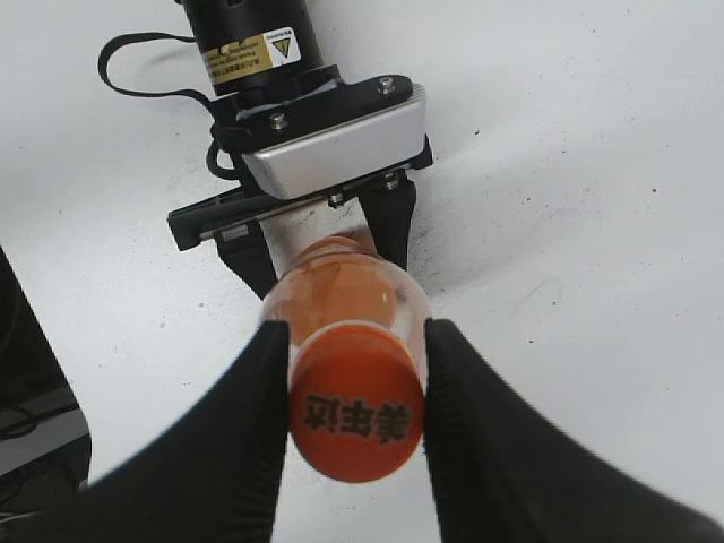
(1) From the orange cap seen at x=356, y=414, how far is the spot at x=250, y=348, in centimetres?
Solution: 2 centimetres
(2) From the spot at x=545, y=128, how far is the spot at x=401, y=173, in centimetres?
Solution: 11 centimetres
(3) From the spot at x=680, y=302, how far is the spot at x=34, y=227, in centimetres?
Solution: 40 centimetres
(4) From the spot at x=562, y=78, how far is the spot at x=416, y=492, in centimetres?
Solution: 27 centimetres
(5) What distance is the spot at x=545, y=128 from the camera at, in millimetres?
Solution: 344 millimetres
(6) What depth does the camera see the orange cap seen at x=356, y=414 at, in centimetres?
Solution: 10 centimetres
